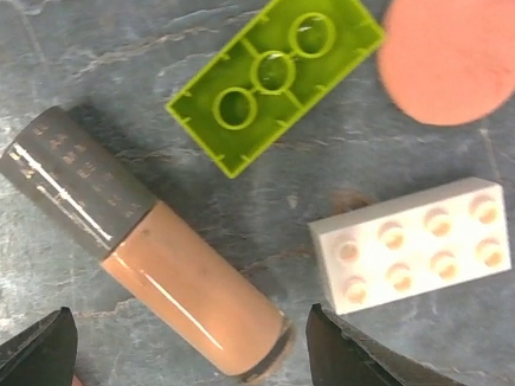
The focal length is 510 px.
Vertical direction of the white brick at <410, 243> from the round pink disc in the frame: down
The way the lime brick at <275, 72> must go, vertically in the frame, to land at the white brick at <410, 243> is down.
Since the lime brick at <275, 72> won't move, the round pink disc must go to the left in the image to meet it.
